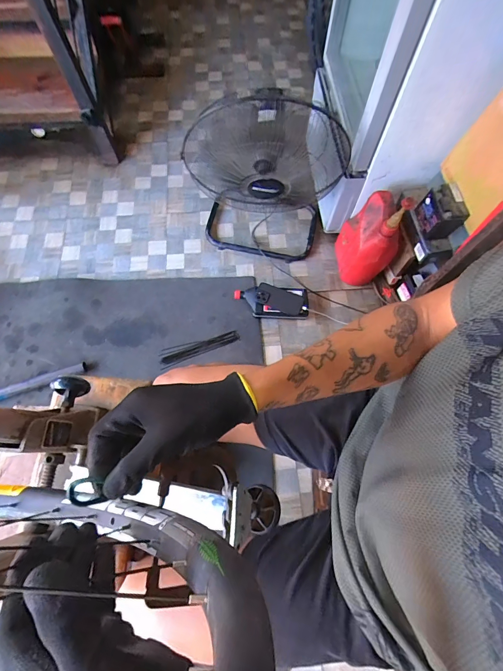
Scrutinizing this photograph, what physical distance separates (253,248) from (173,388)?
1014 millimetres

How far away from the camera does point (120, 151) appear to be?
1.35 m

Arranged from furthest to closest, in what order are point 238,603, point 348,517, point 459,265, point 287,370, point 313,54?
1. point 313,54
2. point 459,265
3. point 348,517
4. point 287,370
5. point 238,603

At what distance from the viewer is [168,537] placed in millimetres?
237

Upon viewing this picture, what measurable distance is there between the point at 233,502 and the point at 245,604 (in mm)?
264

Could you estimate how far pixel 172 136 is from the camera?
1.39 meters

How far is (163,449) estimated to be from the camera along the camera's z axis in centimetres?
27.5

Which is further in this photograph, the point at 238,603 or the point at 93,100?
the point at 93,100

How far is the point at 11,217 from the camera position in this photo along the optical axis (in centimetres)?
125.5

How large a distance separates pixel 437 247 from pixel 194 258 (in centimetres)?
82.8

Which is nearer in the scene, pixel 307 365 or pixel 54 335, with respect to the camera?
pixel 307 365

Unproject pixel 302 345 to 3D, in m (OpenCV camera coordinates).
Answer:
(0.177, 0.036, 1.128)

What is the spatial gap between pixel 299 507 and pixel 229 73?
1704mm

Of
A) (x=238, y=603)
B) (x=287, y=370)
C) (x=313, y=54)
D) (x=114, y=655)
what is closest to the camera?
(x=238, y=603)

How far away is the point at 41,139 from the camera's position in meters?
1.37

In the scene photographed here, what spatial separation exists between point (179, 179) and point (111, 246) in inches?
16.71

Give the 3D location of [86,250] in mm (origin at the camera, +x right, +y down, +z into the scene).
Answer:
(-634, -329, 1240)

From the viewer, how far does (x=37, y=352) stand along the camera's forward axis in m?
1.08

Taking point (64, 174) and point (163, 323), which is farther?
point (64, 174)

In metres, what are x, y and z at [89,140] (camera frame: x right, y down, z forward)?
(-0.640, -0.771, 1.272)

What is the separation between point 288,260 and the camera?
48.72 inches

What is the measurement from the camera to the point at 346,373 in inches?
13.62

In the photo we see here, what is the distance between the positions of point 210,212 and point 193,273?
26.0 cm
